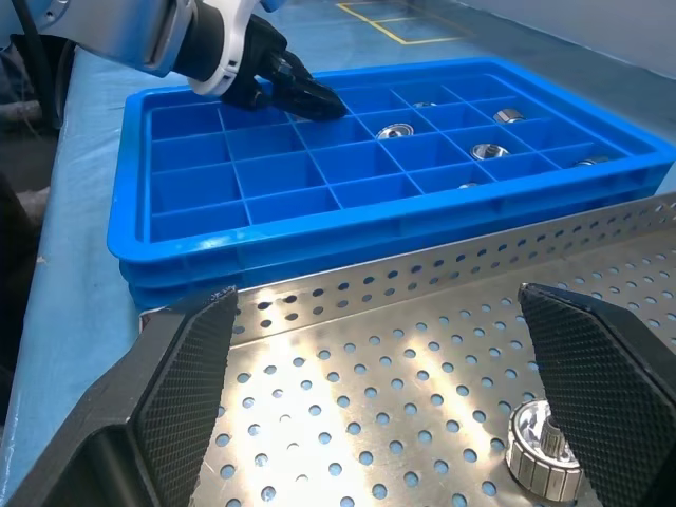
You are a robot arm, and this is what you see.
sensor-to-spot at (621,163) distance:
29.2 cm
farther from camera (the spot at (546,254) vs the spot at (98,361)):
the spot at (546,254)
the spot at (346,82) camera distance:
41.5 cm
